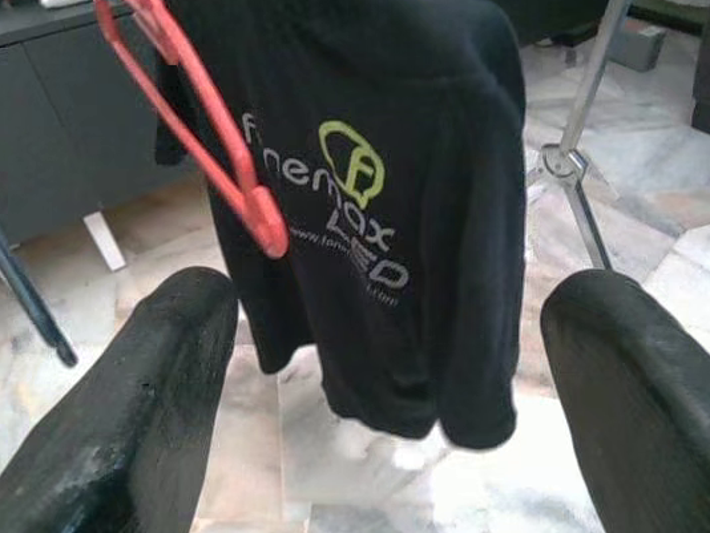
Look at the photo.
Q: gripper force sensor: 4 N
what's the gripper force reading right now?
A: 4 N
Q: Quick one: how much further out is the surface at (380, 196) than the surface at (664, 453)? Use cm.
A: 29.5 cm.
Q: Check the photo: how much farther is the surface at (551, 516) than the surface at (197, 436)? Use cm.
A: 70.1 cm.
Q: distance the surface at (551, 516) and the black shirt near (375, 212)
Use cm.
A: 63.6 cm.
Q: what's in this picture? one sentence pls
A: A black garment with a printed logo hangs between two dark gripper fingers, with a red plastic hanger in front of it and a marble-look floor below.
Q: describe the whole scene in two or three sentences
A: A dark garment with grey and yellow-green printing hangs in the middle of the view, with a red hanger at its upper left. Two black gripper fingers reach in from the lower left and right. Behind are a dark cabinet, some metal legs and a pale marble-look tiled floor.
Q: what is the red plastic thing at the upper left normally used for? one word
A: Hanging
